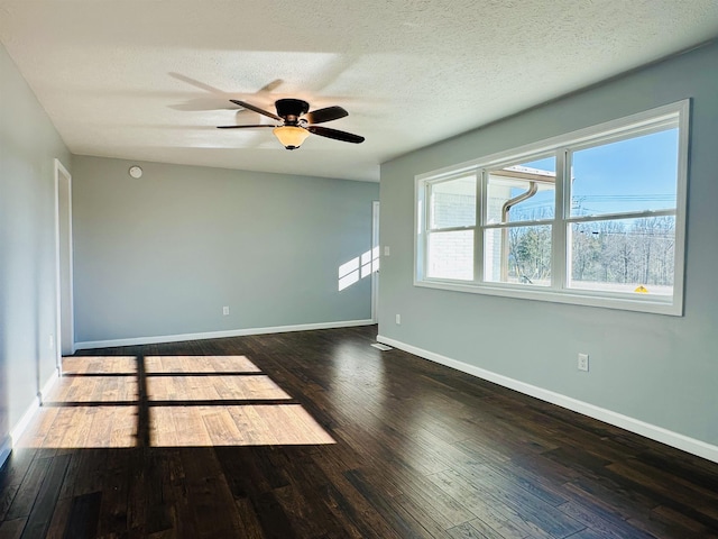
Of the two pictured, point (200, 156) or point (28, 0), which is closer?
point (28, 0)

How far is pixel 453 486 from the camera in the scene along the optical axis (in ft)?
6.90

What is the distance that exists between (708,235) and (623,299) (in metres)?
0.63

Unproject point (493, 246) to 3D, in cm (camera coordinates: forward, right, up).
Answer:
(397, 130, 22)

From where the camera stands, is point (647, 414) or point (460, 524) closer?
point (460, 524)

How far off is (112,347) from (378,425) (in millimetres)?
3923

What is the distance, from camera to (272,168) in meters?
5.78

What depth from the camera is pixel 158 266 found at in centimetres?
538

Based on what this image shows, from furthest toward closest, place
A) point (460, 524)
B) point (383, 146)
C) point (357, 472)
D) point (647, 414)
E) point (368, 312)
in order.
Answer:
point (368, 312)
point (383, 146)
point (647, 414)
point (357, 472)
point (460, 524)

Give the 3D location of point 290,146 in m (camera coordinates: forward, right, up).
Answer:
(3.33, -0.56, 1.00)

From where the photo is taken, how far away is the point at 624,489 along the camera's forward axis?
208cm

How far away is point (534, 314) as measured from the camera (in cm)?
342

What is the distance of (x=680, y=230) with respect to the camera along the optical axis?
8.11 feet

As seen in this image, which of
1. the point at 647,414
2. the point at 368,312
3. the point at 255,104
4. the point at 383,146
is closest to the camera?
the point at 647,414

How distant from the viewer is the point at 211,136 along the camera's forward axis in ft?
13.7

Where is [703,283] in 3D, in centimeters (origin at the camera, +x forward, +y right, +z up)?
(238, 200, -8)

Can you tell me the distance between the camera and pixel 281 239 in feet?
20.1

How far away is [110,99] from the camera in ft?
10.5

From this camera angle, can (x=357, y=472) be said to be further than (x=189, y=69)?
No

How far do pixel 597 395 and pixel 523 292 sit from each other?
951mm

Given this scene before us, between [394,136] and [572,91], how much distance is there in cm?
169

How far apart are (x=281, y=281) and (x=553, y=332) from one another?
13.0 ft

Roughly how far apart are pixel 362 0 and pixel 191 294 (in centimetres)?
457
